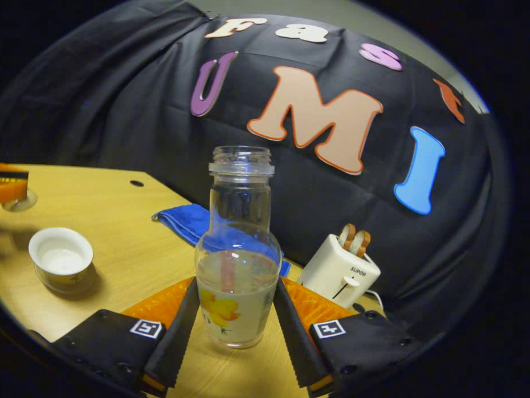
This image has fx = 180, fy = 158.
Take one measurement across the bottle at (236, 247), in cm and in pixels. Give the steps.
Physical span ≈ 4.8 cm
Edge pixels: (195, 247), (279, 247)
Span in the image = 279 − 195 = 84 px
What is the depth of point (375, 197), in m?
0.390
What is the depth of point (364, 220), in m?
0.409
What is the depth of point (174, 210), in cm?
44.8
